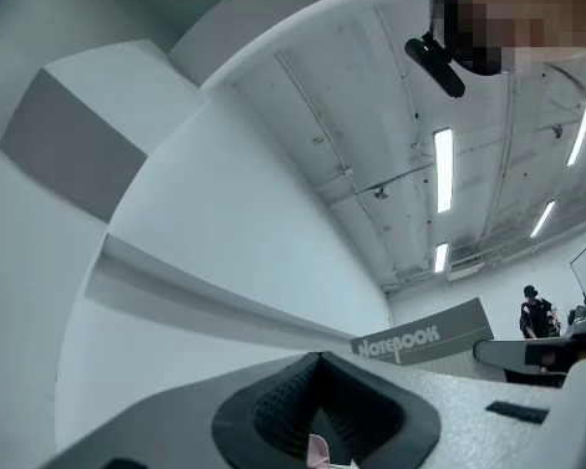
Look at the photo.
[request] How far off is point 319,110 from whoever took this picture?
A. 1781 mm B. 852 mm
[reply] A. 1781 mm
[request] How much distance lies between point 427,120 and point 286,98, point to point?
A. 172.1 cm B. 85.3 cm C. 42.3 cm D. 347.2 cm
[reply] A. 172.1 cm
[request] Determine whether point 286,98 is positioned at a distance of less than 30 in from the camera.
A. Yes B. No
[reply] B. No
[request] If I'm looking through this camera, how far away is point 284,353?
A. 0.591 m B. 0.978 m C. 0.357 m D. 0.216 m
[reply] B. 0.978 m
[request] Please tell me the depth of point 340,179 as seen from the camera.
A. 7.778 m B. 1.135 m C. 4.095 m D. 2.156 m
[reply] D. 2.156 m
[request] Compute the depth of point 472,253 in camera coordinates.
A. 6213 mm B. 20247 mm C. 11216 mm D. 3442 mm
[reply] D. 3442 mm
